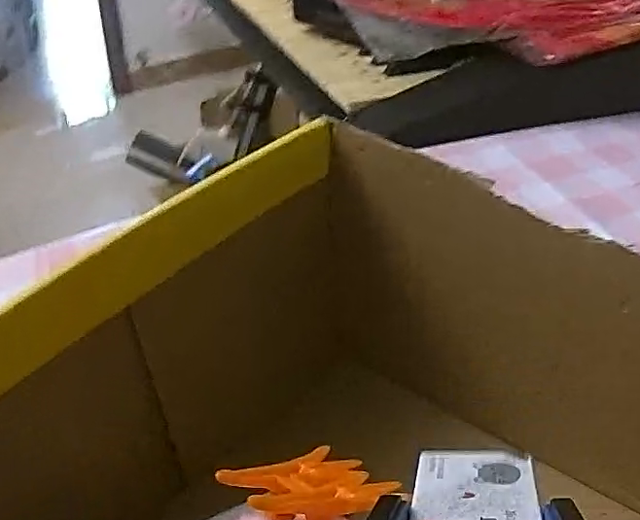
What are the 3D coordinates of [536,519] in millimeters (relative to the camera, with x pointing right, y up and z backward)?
(38, -47, -121)

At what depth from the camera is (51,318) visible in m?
0.204

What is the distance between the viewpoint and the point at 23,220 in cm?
199.7

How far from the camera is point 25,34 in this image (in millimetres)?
3080

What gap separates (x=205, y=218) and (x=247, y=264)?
0.029 meters

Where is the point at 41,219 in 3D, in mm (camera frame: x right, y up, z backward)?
(-807, 131, -1987)

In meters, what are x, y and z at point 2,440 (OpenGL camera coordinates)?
(-0.100, -0.051, -0.203)

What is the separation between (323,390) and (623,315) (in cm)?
14.8

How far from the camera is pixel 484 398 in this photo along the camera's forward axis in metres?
0.271

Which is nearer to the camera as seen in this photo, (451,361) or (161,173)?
(451,361)

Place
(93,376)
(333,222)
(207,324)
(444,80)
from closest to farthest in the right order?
(93,376) → (207,324) → (333,222) → (444,80)

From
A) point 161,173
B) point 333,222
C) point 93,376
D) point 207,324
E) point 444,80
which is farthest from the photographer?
point 161,173

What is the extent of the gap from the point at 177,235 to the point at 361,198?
73 millimetres

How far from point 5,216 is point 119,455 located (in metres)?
2.001

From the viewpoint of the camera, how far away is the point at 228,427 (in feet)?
0.930

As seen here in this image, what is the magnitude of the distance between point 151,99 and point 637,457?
251.9cm

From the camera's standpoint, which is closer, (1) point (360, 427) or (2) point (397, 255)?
(2) point (397, 255)

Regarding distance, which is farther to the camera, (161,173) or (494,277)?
(161,173)

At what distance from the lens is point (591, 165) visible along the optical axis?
0.463 meters

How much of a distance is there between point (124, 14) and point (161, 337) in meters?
2.469

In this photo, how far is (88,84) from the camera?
276.0 cm

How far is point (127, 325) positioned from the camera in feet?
0.746

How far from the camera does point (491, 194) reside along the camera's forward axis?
22.6cm
